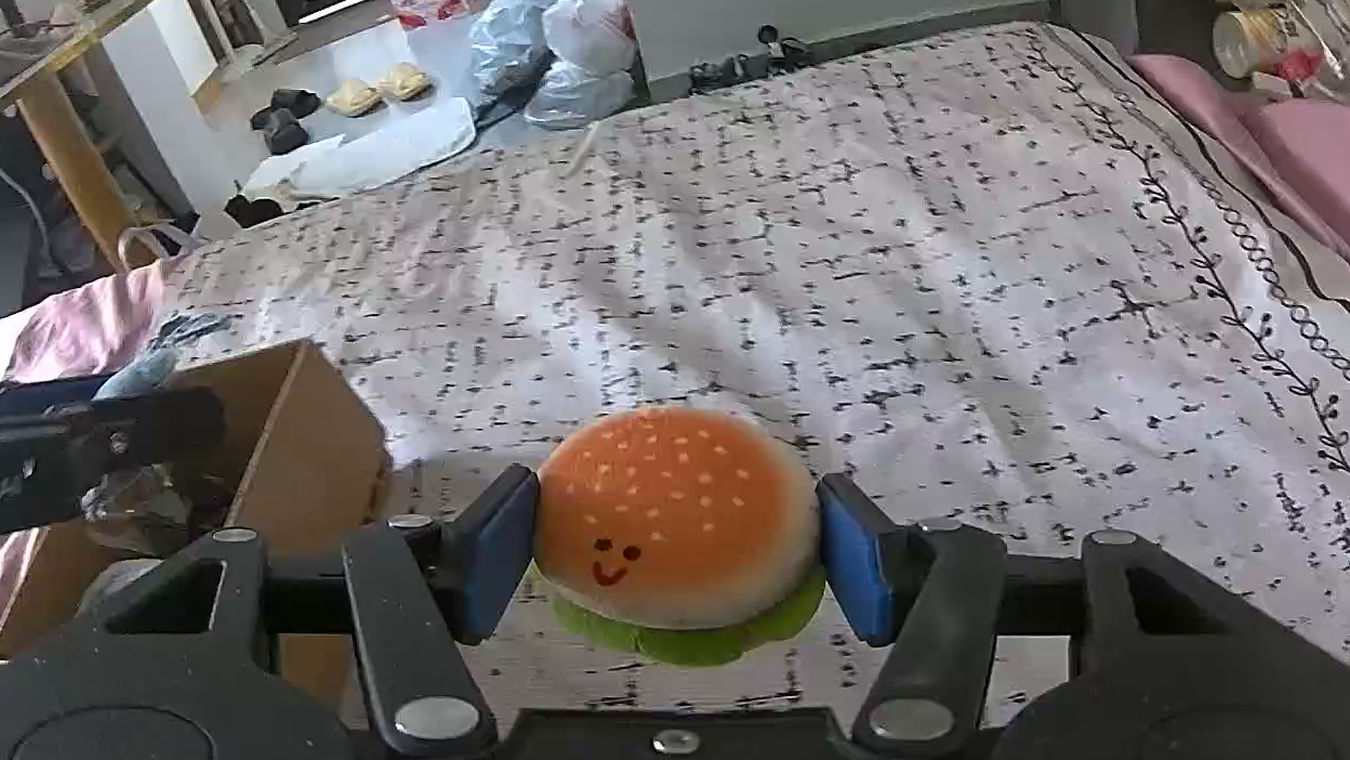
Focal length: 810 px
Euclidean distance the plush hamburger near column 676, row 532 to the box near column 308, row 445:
30.0 centimetres
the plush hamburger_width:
4.3 centimetres
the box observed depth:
35.4 centimetres
